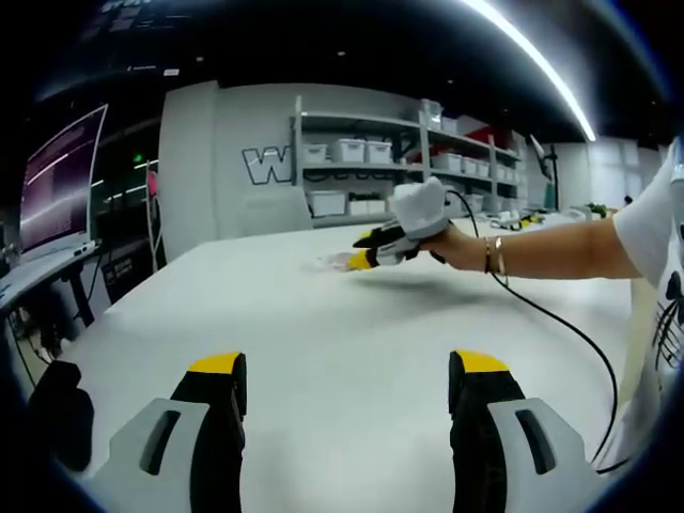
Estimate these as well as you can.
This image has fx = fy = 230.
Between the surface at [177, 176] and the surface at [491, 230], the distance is 319.1 cm.
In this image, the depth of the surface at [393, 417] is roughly 13.3 cm.
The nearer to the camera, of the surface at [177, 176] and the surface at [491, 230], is the surface at [491, 230].
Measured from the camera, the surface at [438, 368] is 17.9 cm away.
